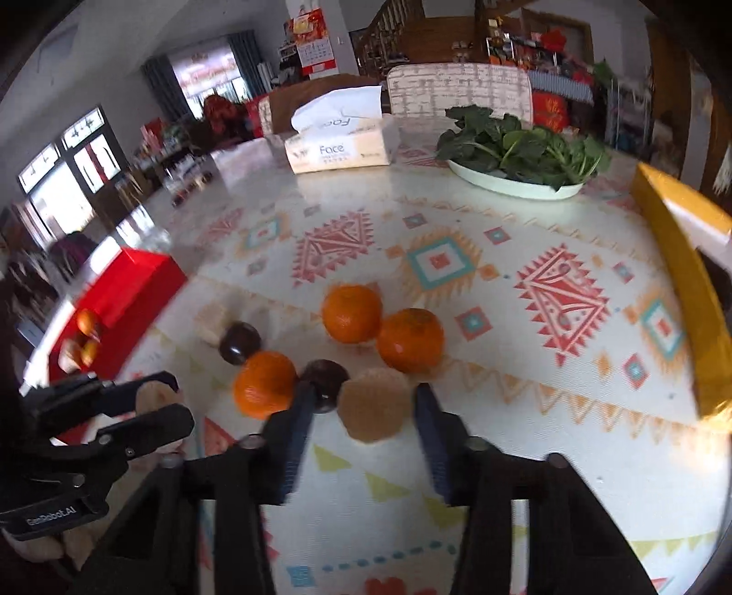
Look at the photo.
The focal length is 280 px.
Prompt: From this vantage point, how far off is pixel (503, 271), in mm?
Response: approximately 171 millimeters

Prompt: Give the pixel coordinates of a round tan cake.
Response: (375, 403)

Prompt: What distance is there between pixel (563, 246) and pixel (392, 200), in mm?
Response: approximately 162 millimeters

